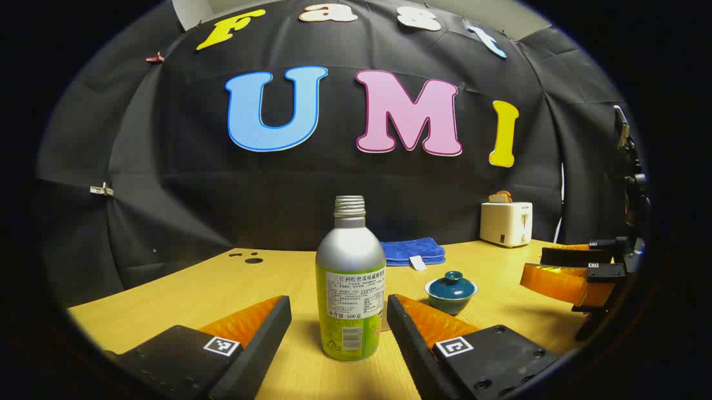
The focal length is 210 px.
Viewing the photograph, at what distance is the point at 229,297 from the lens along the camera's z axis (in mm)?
299

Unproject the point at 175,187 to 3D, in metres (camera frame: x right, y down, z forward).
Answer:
(-0.608, -0.054, 0.500)

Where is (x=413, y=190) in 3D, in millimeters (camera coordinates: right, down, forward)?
(180, -34, 622)

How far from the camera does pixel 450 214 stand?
2.139 feet

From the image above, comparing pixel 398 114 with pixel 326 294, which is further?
pixel 398 114

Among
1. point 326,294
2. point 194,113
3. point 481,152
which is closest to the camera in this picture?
point 326,294

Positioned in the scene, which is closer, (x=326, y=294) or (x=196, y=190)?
(x=326, y=294)

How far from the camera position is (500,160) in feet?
2.108

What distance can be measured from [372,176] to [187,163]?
0.611 metres

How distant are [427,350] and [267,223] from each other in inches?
23.35

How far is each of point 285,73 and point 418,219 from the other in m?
0.691

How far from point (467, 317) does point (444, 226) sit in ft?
1.450

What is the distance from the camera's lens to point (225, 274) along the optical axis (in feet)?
1.335

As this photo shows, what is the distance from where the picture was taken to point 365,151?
1.916 ft

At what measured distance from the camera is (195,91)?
476 millimetres

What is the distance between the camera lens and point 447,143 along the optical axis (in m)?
0.603

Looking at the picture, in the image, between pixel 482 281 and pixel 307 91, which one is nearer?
pixel 482 281

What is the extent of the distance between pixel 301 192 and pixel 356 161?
0.617 feet

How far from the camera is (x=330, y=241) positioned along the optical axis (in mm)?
178

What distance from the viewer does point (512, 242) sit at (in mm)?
561

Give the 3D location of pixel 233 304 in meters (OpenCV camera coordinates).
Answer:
(-0.215, 0.215, 0.276)

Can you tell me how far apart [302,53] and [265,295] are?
0.811 metres

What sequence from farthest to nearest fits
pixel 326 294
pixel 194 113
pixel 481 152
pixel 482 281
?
pixel 481 152
pixel 194 113
pixel 482 281
pixel 326 294
